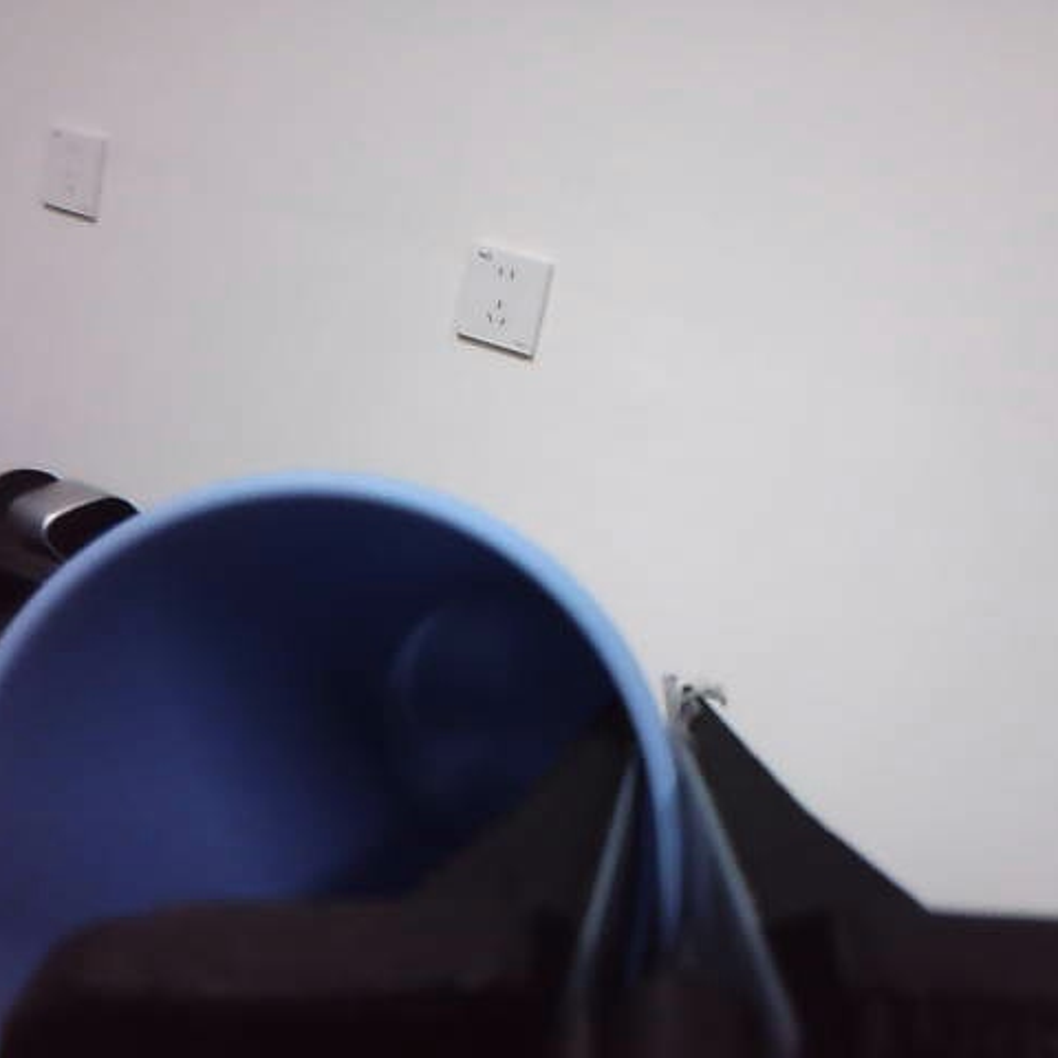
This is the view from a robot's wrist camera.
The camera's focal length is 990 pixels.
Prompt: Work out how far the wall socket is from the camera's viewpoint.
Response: 92.6 centimetres

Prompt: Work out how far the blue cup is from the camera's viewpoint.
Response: 17.3 centimetres

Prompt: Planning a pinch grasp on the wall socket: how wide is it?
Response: 8.5 centimetres

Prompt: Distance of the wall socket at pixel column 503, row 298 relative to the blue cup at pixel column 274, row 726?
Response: 79.7 centimetres

